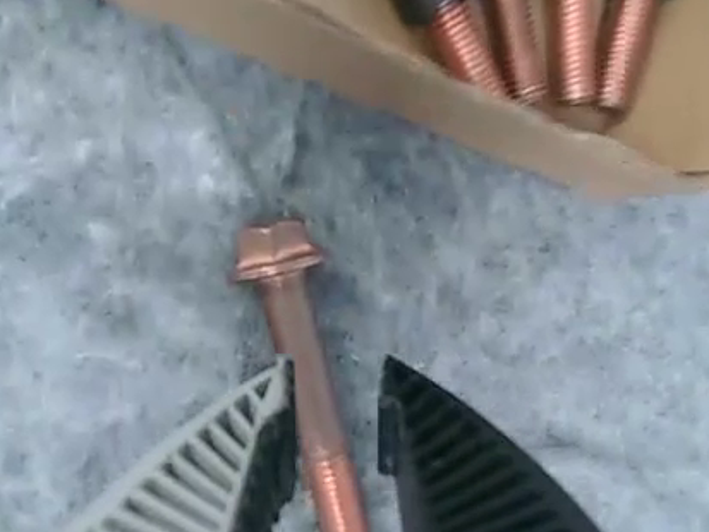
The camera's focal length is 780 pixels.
Query: How far do you reckon the surface at x=181, y=354 is from the copper bolt @ x=296, y=333 in cm? Roughly is fine. Number only.
Result: 2
Query: What's the camera depth reading for the copper bolt @ x=296, y=333 in cm? Roughly is fine. Number only.
Result: 14
Query: Compute the depth of the surface at x=582, y=0 in camera coordinates. I need it in cm. Roughly is fine. Number only.
Result: 15
